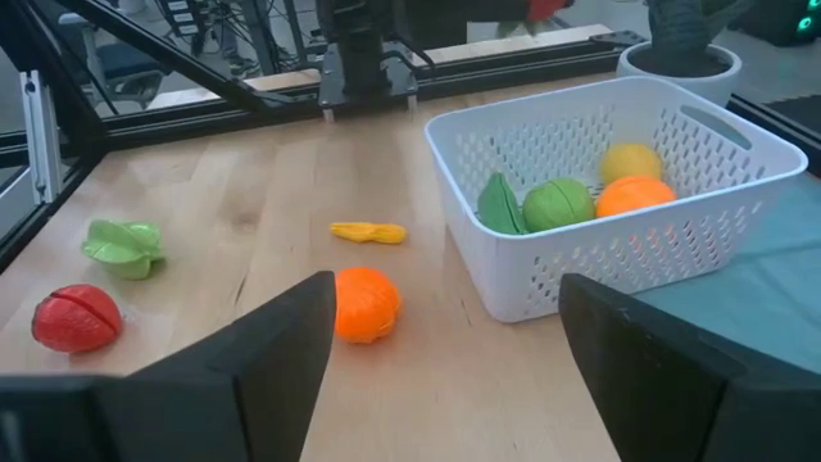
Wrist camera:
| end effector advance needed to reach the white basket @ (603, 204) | 186 mm. |
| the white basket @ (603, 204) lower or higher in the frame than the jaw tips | Higher. |
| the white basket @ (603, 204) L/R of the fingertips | Right. |
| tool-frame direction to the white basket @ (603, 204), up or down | Down. |
